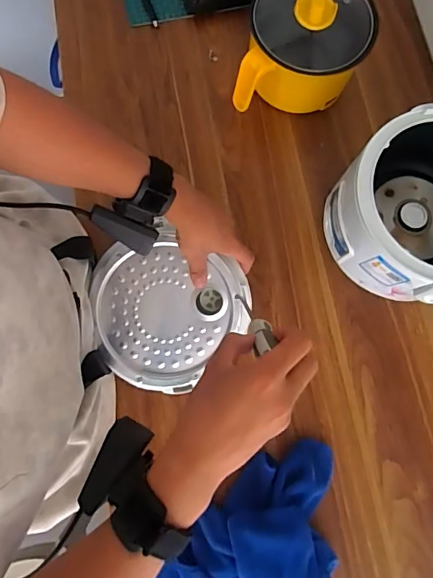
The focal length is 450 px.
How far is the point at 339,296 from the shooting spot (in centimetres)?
65.1

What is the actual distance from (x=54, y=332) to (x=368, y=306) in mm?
438

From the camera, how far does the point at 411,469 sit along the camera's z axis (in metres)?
0.629

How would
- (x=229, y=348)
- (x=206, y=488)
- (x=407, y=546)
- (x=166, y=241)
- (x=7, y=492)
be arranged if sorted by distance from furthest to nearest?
1. (x=407, y=546)
2. (x=166, y=241)
3. (x=229, y=348)
4. (x=206, y=488)
5. (x=7, y=492)

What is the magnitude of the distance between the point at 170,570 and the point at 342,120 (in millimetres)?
655

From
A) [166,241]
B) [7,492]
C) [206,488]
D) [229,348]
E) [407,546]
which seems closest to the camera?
[7,492]

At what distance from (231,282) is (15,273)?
278 mm

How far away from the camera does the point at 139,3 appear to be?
2.310 ft

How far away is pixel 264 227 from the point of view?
66.6 cm

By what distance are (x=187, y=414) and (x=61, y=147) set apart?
0.239 m

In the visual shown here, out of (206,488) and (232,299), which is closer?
(206,488)

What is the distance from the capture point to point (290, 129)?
68.6cm

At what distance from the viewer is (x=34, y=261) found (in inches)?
15.15

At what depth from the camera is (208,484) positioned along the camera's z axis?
1.145 ft

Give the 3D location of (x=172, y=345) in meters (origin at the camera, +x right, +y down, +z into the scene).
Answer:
(-0.054, 0.066, 0.574)

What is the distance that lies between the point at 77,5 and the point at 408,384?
30.40 inches

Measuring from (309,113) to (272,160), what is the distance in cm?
9.9

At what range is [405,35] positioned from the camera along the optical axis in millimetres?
739

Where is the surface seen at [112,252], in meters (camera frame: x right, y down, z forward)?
(-0.128, -0.048, 0.556)

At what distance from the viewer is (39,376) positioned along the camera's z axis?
35.7cm

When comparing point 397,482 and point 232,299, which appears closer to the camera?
point 232,299

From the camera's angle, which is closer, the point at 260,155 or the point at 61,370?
the point at 61,370

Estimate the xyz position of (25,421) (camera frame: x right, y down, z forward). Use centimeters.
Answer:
(-13.6, 9.2, 33.9)
